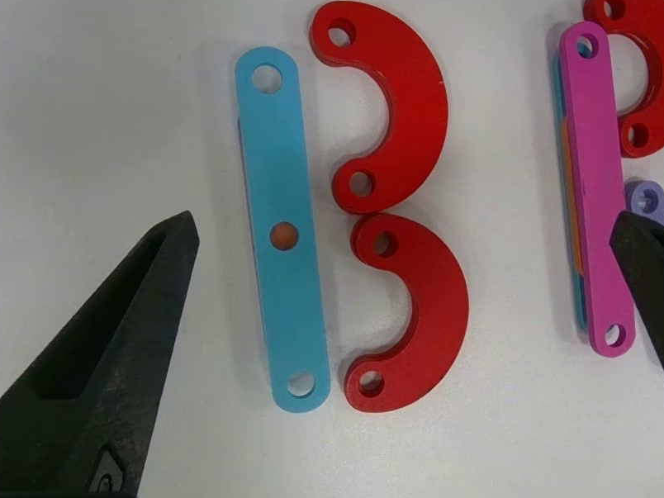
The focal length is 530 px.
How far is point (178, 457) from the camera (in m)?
0.182
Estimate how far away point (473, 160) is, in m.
0.203
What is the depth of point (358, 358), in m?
0.196
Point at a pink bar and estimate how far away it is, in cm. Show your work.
Location: (587, 70)
Edge pixels: (581, 22), (616, 355)
Span in pixels = sqrt((616 - 581)^2 + (355 - 22)^2) = 335 px
Actual span: about 13.0 cm
Depth = focal length * actual span / span in pixels = 530 * 13.0 / 335 = 20.6 cm
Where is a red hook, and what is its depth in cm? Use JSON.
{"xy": [385, 49], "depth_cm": 18.3}
